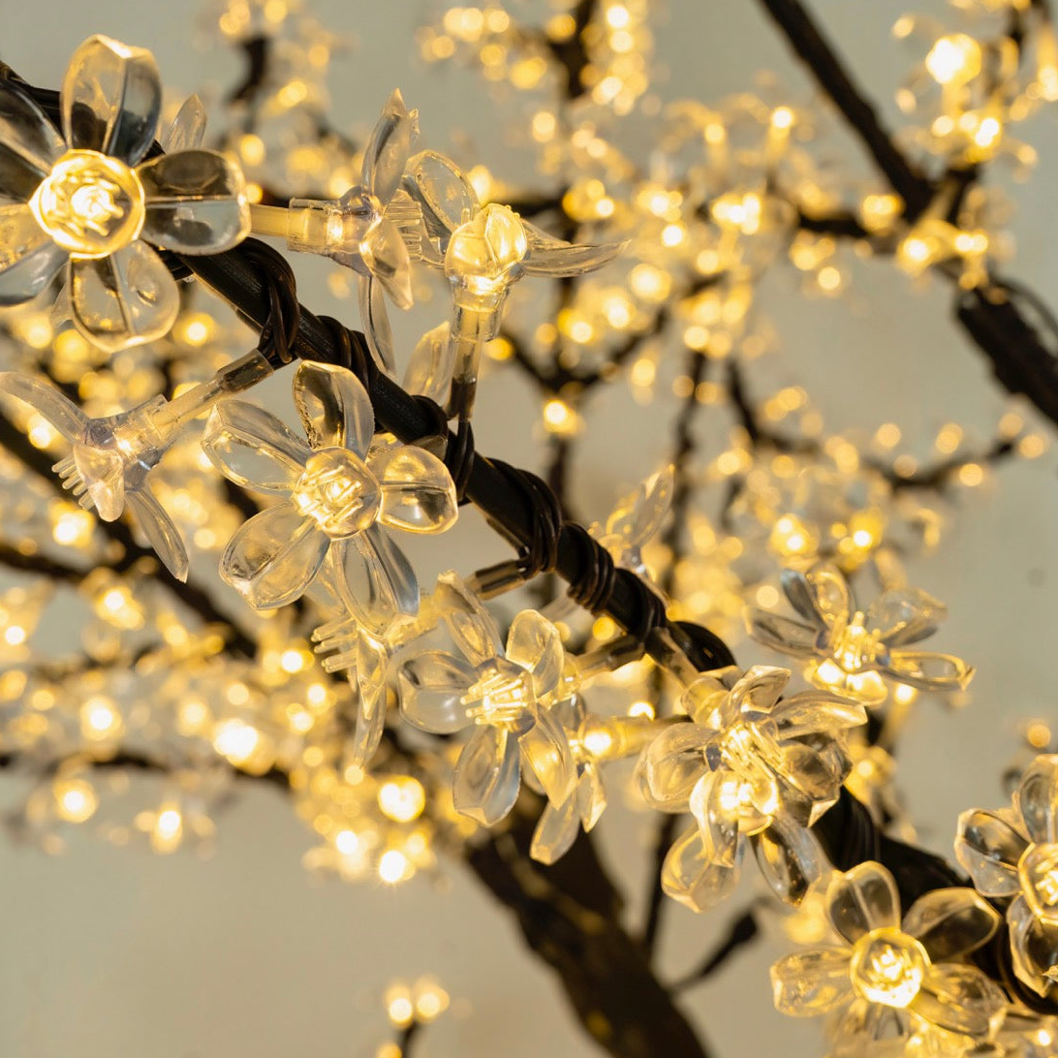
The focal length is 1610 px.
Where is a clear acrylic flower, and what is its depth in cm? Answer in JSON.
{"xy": [82, 197], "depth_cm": 18.2}
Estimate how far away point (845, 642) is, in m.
0.272
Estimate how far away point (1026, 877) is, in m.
0.240
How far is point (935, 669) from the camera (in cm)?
27.0
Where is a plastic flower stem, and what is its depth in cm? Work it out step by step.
Location: (469, 354)
Edge pixels: (456, 417), (479, 308)
Apparent size = √((479 − 456)² + (417 − 308)²) = 111 px
True size ≈ 1.7 cm
Distance = focal length × true size ÷ apparent size = 1610 × 1.7 ÷ 111 = 24.7 cm
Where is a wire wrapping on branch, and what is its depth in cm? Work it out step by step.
Location: (277, 302)
Edge pixels: (267, 244), (286, 364)
Apparent size = √((286 − 267)² + (364 − 244)²) = 121 px
True size ≈ 1.5 cm
Distance = focal length × true size ÷ apparent size = 1610 × 1.5 ÷ 121 = 20.0 cm
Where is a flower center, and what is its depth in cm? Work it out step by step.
Location: (89, 204)
Edge pixels: (35, 192), (144, 215)
Apparent size = √((144 − 35)² + (215 − 192)²) = 111 px
True size ≈ 1.3 cm
Distance = focal length × true size ÷ apparent size = 1610 × 1.3 ÷ 111 = 18.9 cm
